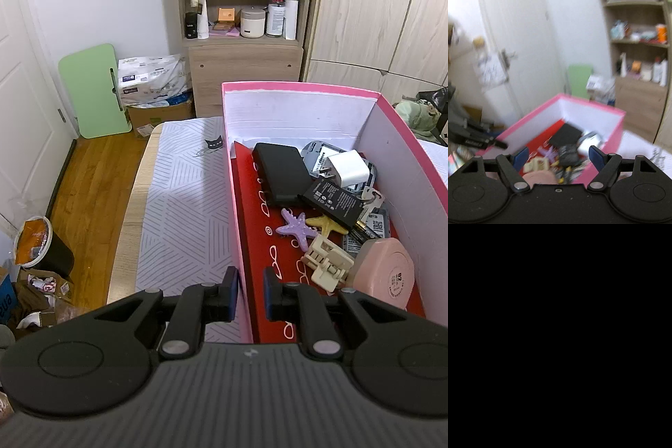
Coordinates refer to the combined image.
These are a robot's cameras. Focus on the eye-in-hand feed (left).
1. Which is farther out, the spot at pixel [73, 194] or the pink box at [427, 162]? Reply in plain English.
I think the spot at pixel [73, 194].
2. Which is farther out, the bin at [38, 249] or the striped white cloth at [182, 214]? Reply in plain English.
I think the bin.
3. Which is farther out, the beige hair clip at [327, 264] or the black power bank at [281, 178]? Reply in plain English.
I think the black power bank.
